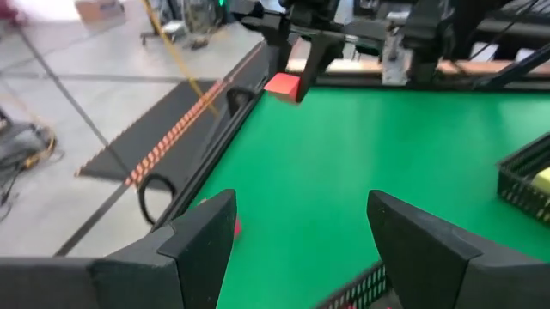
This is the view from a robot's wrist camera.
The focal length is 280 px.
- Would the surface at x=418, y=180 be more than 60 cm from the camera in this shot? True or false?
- false
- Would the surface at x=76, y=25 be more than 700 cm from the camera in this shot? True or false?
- false
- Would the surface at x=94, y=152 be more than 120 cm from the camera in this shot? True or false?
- true
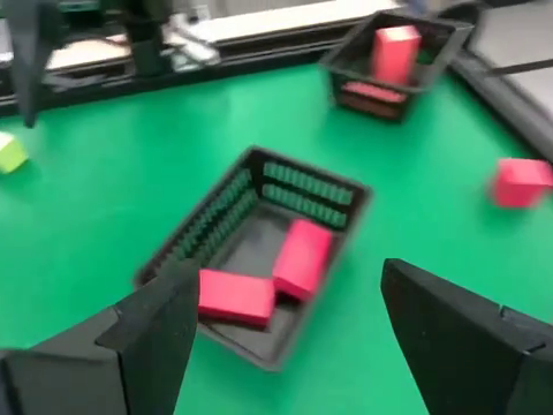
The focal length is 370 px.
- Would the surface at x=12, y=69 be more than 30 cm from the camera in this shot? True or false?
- false
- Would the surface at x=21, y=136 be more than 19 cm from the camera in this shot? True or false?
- true
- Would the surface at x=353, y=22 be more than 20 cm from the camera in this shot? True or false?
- true
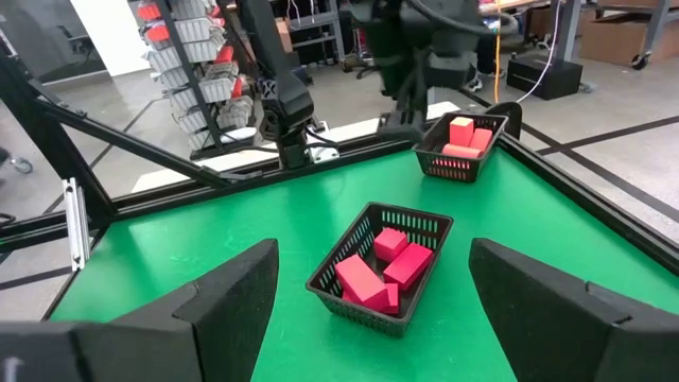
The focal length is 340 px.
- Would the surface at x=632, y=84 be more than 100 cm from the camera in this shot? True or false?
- true
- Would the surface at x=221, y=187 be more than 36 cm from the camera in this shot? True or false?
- true
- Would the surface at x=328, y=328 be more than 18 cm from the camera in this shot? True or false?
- true
